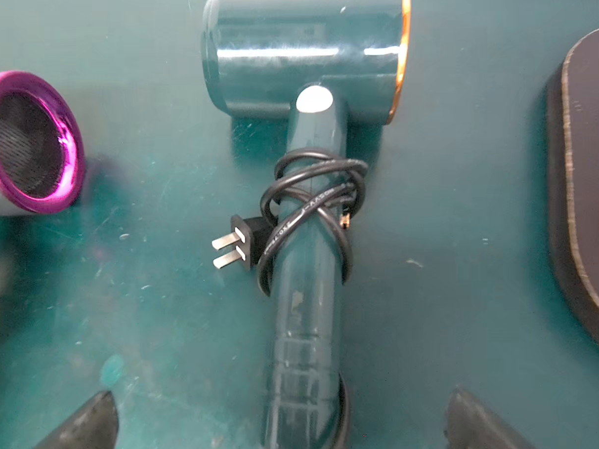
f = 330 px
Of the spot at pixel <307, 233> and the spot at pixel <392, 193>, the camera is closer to the spot at pixel <307, 233>.
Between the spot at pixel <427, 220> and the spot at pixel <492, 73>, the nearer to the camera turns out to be the spot at pixel <427, 220>.
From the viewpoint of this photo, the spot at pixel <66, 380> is 18 centimeters away.
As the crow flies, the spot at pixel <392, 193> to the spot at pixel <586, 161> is 11 centimeters.
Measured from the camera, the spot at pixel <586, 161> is 21 centimeters away.
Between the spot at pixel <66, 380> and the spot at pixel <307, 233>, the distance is 15 centimeters.
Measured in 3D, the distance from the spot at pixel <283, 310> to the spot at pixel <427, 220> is 11 centimeters.
